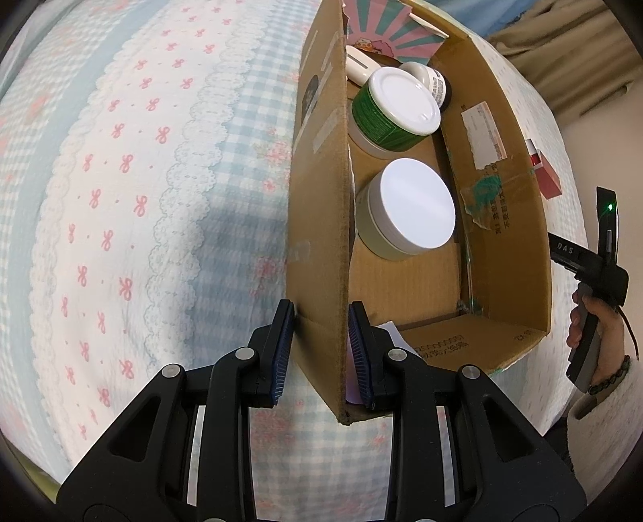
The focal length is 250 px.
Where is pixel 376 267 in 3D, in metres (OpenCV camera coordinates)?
(0.040, 0.009, 0.179)

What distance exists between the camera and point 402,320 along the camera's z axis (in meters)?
0.18

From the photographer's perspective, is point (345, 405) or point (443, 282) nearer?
point (345, 405)

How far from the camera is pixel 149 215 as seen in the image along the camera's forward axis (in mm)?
151

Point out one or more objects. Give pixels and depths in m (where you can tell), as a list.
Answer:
- white-lidded jar (418, 209)
- green-labelled jar (397, 100)
- open cardboard box (317, 224)
- small bottle (430, 78)
- soft bedspread (140, 200): 0.150 m

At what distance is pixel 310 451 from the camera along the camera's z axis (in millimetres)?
149

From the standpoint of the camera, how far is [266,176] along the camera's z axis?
0.594ft

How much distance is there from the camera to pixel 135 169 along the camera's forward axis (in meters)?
0.15

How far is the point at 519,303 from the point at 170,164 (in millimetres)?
295

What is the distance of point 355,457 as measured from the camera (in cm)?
15.7

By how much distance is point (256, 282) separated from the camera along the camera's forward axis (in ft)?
0.54

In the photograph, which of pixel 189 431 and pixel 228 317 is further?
pixel 228 317

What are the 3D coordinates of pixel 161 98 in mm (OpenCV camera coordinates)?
(-156, -152, 166)

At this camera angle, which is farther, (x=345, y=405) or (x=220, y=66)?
(x=220, y=66)

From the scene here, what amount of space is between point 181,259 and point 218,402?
128mm

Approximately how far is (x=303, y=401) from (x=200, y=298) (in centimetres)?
10.4

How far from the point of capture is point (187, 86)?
17.5 centimetres

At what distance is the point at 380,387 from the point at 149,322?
0.16 m
